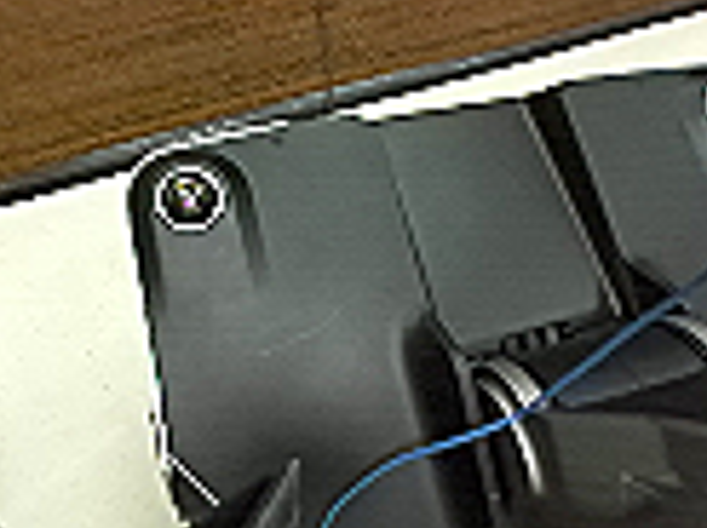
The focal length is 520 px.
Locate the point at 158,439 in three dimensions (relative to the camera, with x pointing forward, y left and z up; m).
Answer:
(0.401, 0.148, -0.134)

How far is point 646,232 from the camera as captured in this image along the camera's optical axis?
0.492m

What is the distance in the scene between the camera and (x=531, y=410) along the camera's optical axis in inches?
13.08

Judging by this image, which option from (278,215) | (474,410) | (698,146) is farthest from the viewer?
(698,146)

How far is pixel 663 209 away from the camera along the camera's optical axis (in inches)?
19.72

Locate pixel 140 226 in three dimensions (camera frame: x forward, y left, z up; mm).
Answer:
(425, 171, 30)

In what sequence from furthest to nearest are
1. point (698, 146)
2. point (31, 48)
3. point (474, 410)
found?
point (31, 48) > point (698, 146) > point (474, 410)

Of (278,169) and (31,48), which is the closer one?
(278,169)

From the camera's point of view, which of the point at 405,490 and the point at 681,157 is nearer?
the point at 405,490

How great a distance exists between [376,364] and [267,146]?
0.685 ft

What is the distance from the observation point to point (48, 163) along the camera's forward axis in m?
0.675

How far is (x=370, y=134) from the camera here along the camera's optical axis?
0.468m

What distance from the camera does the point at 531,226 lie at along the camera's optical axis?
50.1 centimetres

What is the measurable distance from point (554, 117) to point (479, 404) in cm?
31.1

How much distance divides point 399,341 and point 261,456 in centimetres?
14.0

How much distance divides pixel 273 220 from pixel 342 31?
432 mm

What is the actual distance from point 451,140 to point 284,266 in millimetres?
209

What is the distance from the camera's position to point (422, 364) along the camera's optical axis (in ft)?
1.398

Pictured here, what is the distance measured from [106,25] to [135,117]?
5.13 inches

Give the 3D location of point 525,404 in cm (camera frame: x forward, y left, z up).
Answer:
(33.7, -11.3, -9.2)

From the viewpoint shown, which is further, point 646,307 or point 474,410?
point 646,307

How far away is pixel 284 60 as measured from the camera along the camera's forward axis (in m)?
0.733

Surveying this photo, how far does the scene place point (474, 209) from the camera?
1.628 ft
